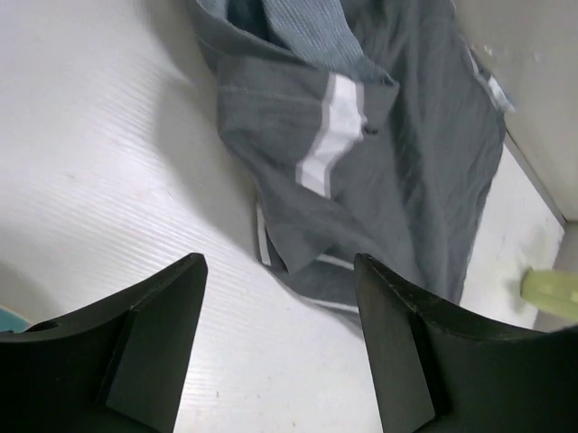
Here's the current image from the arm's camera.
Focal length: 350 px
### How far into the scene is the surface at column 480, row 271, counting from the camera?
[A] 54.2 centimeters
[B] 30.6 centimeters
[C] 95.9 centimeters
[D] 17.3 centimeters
A

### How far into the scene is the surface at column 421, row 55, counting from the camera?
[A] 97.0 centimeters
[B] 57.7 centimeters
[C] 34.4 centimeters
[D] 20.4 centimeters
C

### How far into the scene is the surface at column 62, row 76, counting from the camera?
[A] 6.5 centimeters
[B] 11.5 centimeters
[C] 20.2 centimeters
C

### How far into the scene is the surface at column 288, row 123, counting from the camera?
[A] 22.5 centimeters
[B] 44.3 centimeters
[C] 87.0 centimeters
A

